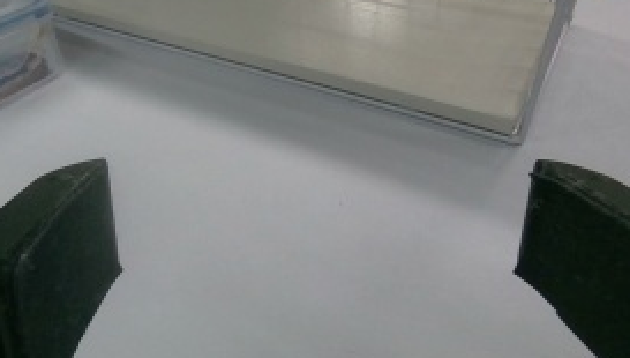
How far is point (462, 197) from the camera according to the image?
229 mm

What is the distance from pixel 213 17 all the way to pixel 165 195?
0.163m

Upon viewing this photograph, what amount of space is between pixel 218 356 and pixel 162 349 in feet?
0.068

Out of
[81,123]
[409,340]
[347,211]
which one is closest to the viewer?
[409,340]

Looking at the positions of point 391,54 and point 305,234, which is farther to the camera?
point 391,54

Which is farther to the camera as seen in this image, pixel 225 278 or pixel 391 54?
pixel 391 54

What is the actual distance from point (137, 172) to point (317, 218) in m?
0.098

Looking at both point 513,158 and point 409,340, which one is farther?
point 513,158

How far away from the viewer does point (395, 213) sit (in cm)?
22.3

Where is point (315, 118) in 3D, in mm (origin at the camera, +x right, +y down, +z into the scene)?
(0, -33, 278)

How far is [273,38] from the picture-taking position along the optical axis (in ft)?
1.051

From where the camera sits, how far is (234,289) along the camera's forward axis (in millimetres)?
196

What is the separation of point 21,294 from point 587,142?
25.8 cm

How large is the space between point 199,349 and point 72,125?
6.87 inches

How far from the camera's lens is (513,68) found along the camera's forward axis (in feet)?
0.932

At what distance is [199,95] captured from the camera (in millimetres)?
303

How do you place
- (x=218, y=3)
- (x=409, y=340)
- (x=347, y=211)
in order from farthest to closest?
(x=218, y=3), (x=347, y=211), (x=409, y=340)

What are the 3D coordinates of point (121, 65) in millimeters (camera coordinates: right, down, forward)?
(-133, -78, 336)

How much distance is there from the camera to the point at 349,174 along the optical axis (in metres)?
0.243

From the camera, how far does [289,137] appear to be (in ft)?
0.877

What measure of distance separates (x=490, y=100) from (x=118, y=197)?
19.2cm

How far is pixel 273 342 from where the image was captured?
0.585 feet

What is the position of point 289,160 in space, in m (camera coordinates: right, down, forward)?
(-0.013, -0.009, 0.253)
